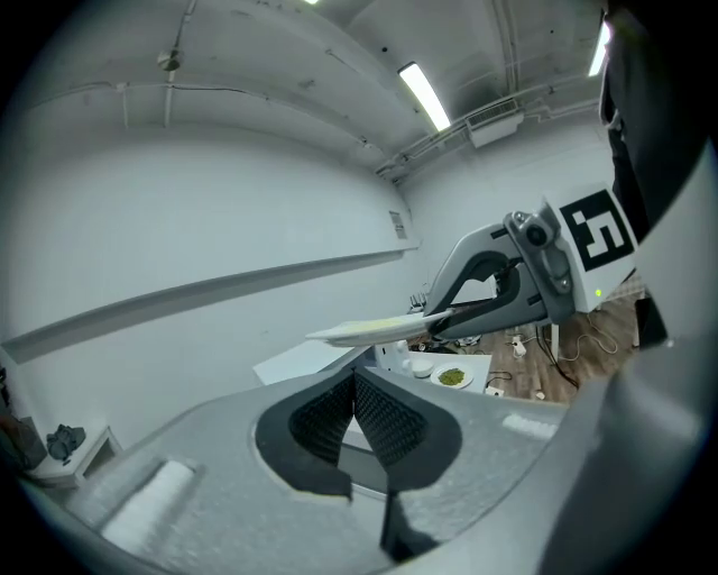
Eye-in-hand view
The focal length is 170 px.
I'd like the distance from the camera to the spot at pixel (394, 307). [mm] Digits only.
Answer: 2705
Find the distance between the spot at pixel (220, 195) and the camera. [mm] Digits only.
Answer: 1090
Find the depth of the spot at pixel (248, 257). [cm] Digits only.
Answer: 121.1
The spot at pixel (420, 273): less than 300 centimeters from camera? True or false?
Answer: false
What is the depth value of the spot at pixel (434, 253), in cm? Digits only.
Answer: 355.8
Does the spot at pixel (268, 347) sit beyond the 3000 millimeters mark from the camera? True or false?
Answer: false
